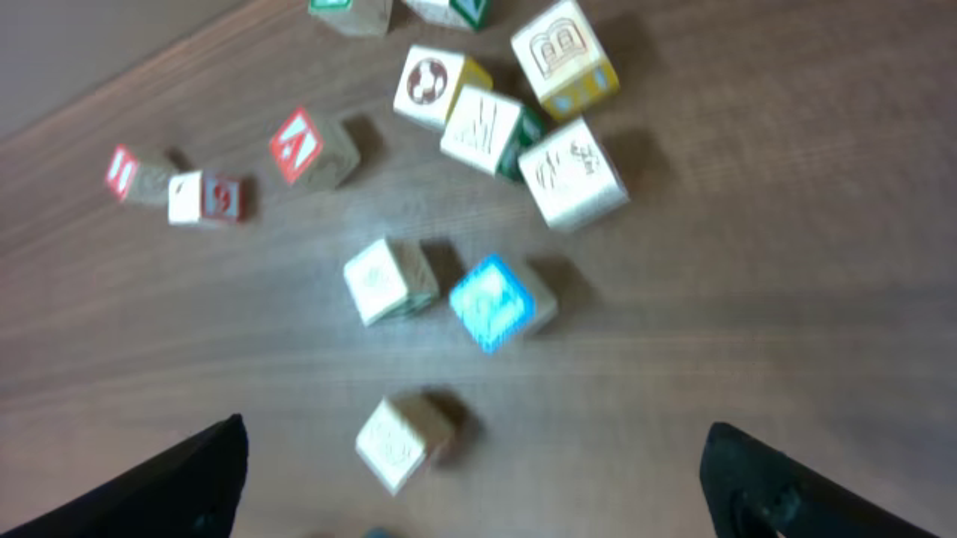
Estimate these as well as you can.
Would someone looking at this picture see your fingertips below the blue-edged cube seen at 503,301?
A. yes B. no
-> A
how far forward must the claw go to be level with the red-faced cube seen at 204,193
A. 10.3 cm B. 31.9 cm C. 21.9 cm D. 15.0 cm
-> C
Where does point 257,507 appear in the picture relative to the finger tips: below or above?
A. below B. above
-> A
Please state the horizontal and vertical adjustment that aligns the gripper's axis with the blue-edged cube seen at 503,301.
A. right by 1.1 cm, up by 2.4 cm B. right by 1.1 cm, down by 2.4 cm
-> B
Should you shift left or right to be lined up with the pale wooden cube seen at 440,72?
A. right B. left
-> B
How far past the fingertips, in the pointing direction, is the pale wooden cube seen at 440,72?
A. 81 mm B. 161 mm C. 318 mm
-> B
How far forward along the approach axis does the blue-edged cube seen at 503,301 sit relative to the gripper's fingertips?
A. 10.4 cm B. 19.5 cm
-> A
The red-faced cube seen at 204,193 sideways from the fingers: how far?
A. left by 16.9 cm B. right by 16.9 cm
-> A
